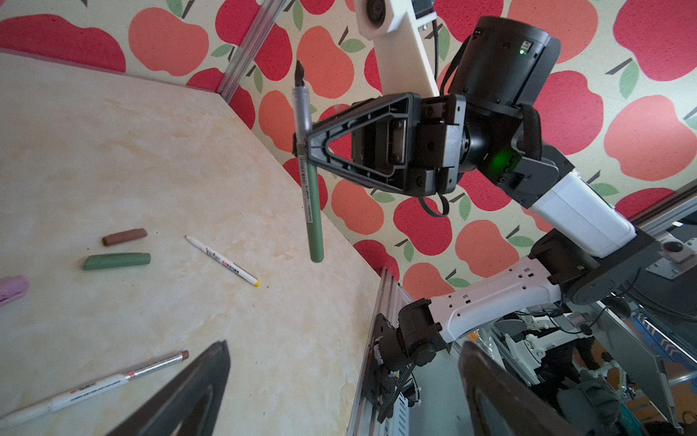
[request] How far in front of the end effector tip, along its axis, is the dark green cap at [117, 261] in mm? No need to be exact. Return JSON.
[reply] {"value_mm": 169}
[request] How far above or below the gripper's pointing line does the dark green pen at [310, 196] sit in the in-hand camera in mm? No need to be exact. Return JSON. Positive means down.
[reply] {"down_mm": -24}
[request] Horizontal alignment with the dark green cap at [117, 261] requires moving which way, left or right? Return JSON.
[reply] {"value": "left"}
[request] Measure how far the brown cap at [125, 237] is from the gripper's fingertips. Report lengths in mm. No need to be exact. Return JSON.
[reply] {"value_mm": 341}
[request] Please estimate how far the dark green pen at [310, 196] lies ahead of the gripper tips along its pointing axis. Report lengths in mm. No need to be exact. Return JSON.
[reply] {"value_mm": 89}
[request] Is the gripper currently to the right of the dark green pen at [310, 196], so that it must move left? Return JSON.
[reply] {"value": true}
